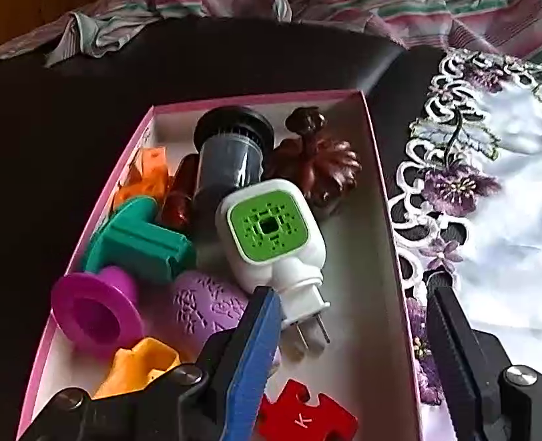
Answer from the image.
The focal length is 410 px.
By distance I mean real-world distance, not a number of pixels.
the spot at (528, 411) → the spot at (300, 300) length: 5.9 inches
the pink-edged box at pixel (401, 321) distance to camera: 7.3 inches
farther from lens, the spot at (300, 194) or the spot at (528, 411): the spot at (300, 194)
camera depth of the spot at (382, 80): 16.0 inches
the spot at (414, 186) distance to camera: 11.1 inches
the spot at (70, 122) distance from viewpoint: 17.0 inches
